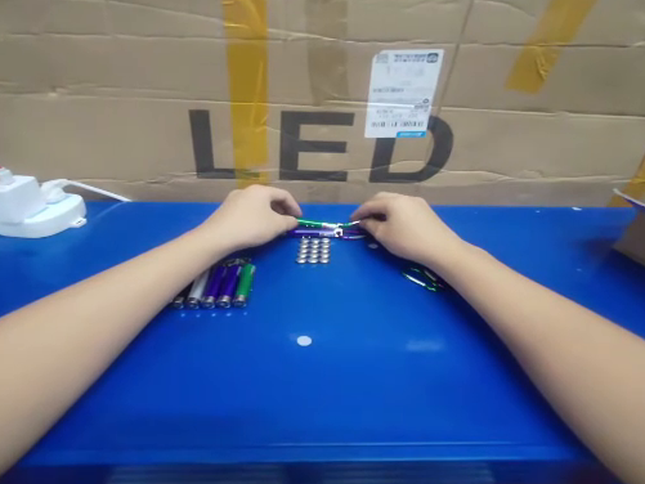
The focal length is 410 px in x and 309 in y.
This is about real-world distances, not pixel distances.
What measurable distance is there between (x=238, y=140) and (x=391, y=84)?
0.663 feet

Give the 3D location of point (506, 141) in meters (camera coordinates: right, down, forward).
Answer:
(0.232, -0.173, 0.523)

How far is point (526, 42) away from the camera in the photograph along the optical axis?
1.388 feet

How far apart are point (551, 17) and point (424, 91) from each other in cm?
14.6

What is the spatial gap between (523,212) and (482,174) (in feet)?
0.32

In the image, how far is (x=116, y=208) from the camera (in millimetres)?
541

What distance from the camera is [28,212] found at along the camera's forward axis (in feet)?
1.37

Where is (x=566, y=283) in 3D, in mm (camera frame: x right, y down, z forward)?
(240, 51, 432)

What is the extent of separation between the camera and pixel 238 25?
0.39 meters

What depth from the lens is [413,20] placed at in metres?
0.40

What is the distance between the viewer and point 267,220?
15.30 inches

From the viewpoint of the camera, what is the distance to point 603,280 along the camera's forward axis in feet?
1.45

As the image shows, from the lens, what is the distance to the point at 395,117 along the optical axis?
0.48 meters

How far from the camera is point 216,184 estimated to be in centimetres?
53.0

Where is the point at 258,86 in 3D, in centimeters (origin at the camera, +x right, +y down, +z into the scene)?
(-7.5, -23.9, 44.1)
